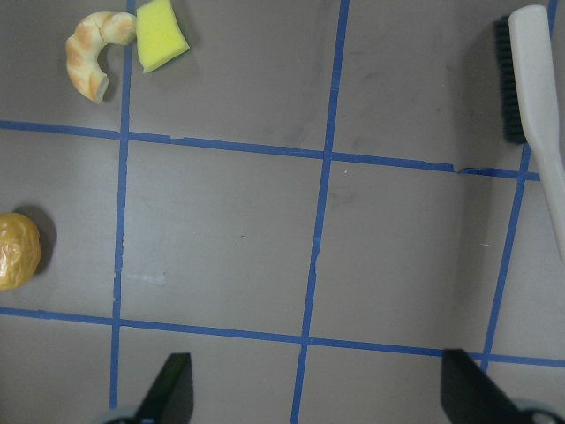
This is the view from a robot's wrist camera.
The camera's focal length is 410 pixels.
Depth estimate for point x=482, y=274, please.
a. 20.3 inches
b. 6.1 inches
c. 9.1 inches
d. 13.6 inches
a.
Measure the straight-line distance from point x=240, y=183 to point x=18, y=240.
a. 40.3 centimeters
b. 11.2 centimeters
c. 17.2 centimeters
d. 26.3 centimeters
d.
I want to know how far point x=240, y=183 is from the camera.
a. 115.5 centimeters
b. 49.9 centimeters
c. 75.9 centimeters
b.
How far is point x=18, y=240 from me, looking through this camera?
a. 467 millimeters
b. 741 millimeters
a.
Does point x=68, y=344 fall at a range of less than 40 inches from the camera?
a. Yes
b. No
a.
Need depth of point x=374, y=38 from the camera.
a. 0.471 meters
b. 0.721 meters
a.
